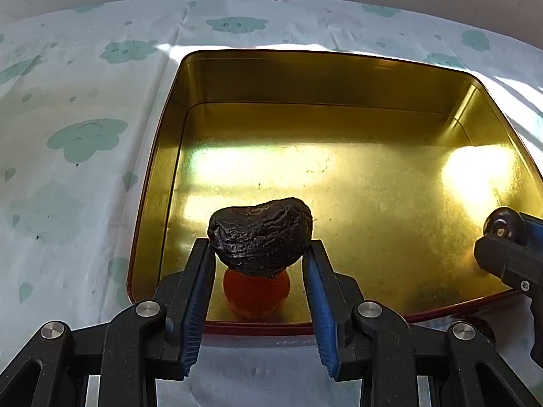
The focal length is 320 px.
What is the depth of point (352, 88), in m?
0.233
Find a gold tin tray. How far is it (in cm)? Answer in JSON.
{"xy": [361, 87], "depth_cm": 23.3}
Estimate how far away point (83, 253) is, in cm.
16.4
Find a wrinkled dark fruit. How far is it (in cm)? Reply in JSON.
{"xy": [260, 239], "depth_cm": 10.4}
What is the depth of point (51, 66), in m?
0.291
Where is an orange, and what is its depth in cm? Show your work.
Pixel: (255, 293)
Edge pixels: (224, 294), (288, 295)
Apparent size = sqrt((288 - 224)^2 + (295 - 294)^2) = 64 px
Real size: about 2.9 cm
Depth = focal length * real size / apparent size = 320 * 2.9 / 64 = 14.5 cm
